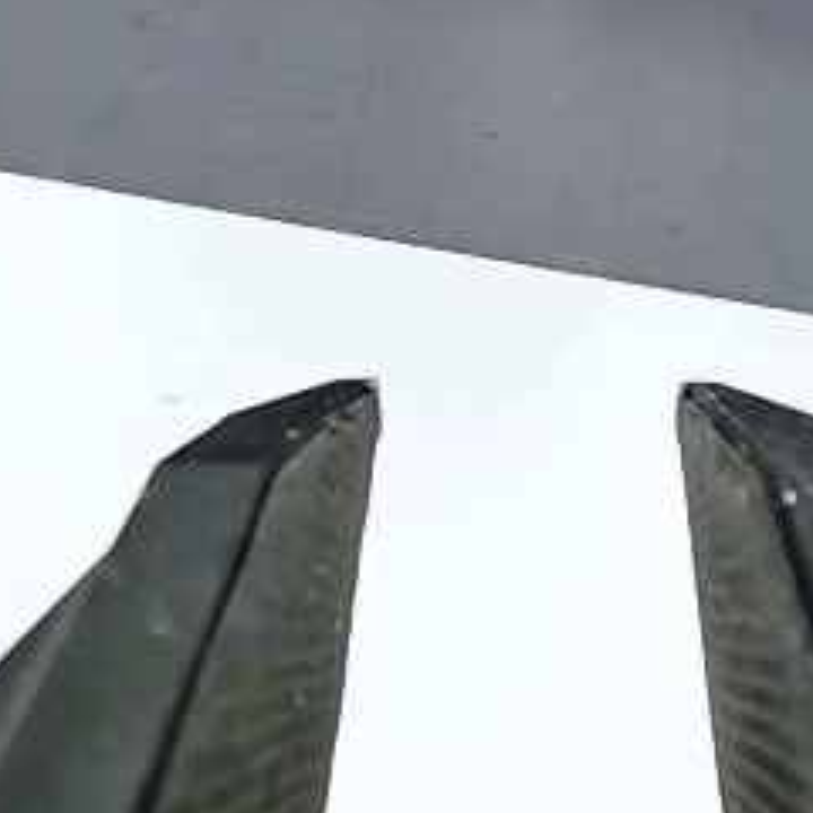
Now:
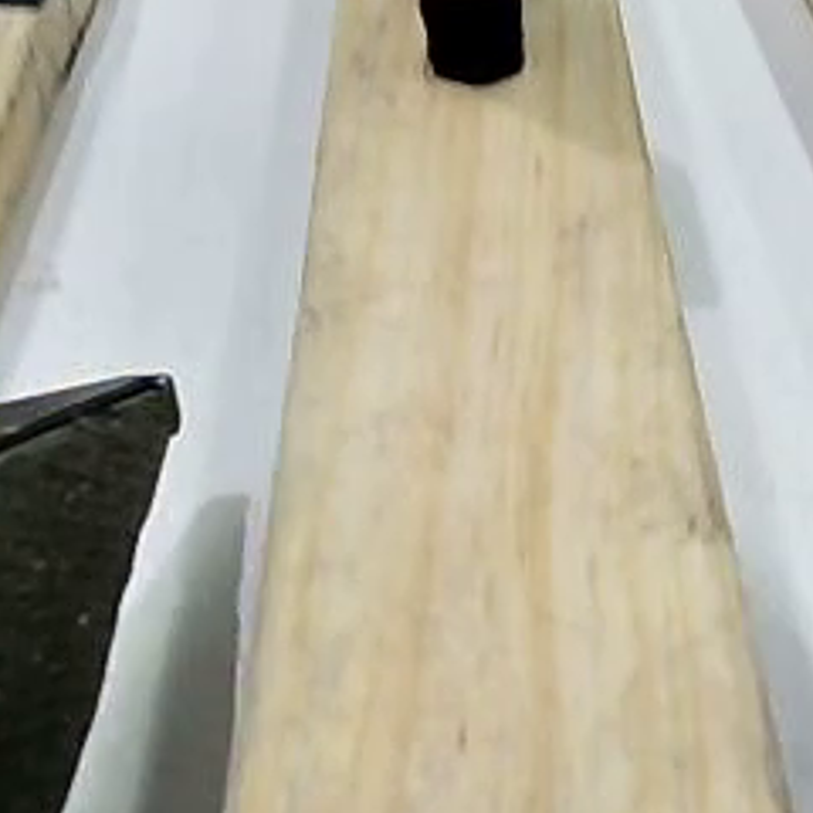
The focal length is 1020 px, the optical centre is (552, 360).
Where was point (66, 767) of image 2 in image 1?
on the gripper
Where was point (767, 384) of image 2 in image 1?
out of view
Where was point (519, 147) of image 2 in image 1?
out of view
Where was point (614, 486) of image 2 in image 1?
out of view
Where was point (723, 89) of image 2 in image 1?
out of view
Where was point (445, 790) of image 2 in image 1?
out of view
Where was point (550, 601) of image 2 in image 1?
out of view
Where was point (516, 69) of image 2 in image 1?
out of view
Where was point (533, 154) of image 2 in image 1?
out of view
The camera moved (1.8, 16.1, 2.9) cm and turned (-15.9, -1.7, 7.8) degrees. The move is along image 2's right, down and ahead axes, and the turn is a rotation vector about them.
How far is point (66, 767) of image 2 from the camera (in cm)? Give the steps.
In image 1: it moves with the camera, so can't triangulate
Depth by eye ≈ 8.2 cm
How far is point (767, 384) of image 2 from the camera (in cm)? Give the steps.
In image 1: out of view, so can't triangulate
Depth by eye ≈ 12.6 cm
